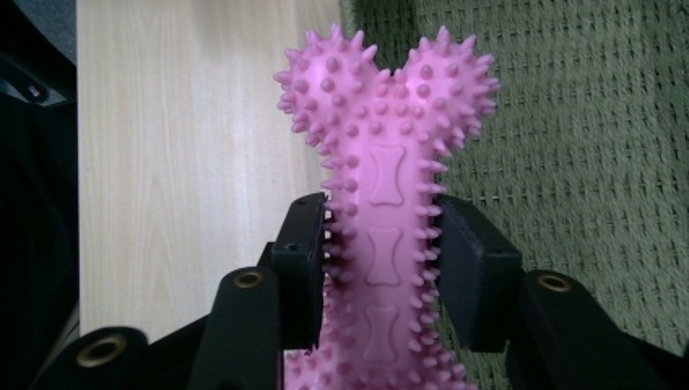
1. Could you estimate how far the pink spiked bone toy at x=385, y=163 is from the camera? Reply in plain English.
Its depth is about 0.075m.
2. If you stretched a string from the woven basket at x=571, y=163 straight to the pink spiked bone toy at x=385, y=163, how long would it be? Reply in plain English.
About 0.252m apart.
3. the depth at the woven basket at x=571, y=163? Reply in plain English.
I'd estimate 0.266m.
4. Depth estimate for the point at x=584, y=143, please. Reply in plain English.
Around 0.267m.
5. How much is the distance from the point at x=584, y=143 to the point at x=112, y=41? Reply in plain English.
Looks like 0.410m.
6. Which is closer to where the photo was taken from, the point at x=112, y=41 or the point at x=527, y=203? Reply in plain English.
The point at x=527, y=203 is closer to the camera.
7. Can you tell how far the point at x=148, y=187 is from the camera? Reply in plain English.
The camera is 0.296m from the point at x=148, y=187.
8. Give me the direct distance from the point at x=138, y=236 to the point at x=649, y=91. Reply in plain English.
Roughly 0.418m in a straight line.
